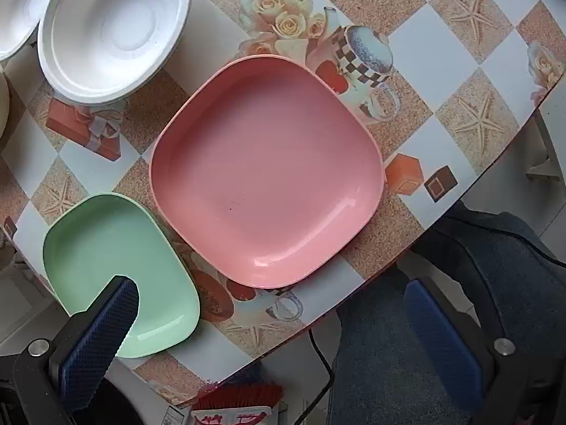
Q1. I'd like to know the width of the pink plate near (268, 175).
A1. Approx. 15.1 cm.

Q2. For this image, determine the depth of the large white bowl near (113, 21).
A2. Approx. 22.2 cm.

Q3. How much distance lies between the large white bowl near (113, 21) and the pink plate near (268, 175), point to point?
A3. Approx. 19.0 cm.

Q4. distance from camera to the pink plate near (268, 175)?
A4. Approx. 23.9 cm.

